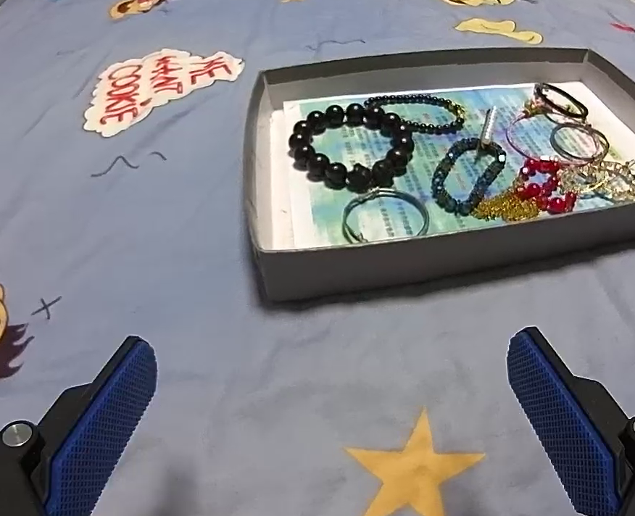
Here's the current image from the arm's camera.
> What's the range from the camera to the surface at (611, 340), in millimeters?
178 mm
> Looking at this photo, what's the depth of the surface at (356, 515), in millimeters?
150 mm
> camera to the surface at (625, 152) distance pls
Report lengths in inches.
10.4 in
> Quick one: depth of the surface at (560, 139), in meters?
0.282 m
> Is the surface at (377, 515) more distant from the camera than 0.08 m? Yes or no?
yes
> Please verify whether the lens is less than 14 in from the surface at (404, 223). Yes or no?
yes
